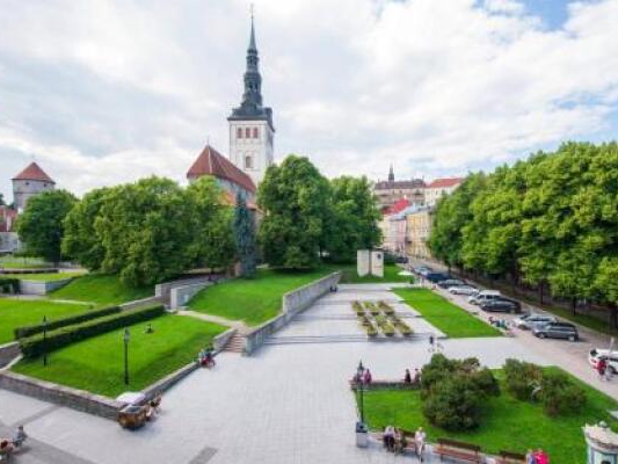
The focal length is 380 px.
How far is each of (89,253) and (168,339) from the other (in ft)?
70.6

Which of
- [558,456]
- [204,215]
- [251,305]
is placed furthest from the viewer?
[204,215]

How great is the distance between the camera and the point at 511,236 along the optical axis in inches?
1236

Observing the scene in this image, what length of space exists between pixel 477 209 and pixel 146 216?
3253 cm

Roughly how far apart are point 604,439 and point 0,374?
86.7 ft

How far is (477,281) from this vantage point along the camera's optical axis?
168 feet

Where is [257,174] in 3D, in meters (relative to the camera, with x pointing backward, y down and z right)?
(-73.32, -10.96, -9.69)

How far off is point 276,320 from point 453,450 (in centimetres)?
1635

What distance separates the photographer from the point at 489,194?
3915 centimetres

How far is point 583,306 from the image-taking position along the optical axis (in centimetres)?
3488

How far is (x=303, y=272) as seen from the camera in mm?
45695

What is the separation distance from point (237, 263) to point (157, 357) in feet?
72.5

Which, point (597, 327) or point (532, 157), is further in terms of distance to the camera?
point (532, 157)

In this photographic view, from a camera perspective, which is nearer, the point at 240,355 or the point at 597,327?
the point at 240,355

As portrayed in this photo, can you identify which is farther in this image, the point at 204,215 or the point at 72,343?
the point at 204,215

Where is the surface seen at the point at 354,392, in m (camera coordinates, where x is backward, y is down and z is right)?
(-17.43, 7.35, 2.08)

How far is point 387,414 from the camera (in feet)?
50.7

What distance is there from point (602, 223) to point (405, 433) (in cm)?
2086

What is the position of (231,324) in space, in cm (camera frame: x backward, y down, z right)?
(-2774, 665, -558)

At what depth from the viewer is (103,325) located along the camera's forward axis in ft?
83.0

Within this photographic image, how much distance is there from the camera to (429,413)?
48.0 feet

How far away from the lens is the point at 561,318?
100ft

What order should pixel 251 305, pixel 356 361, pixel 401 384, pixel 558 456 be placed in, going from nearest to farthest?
1. pixel 558 456
2. pixel 401 384
3. pixel 356 361
4. pixel 251 305
